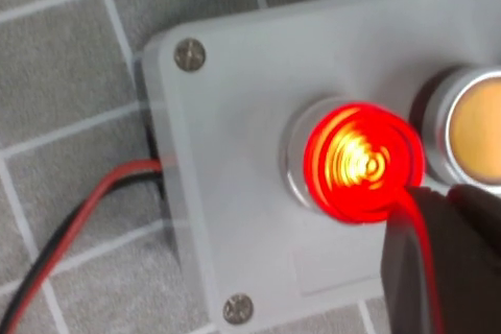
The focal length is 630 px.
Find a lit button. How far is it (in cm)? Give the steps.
Location: (360, 162)
Endpoints: (319, 206), (401, 119)
Size in pixels = √((401 - 319)² + (206 - 119)²) = 120 px
Physical size ≈ 2.4 cm
Depth = focal length × physical size / size in pixels = 630 × 2.4 / 120 = 12.6 cm
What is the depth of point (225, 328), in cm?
14.2
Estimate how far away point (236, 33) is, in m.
0.139
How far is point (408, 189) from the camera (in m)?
0.114
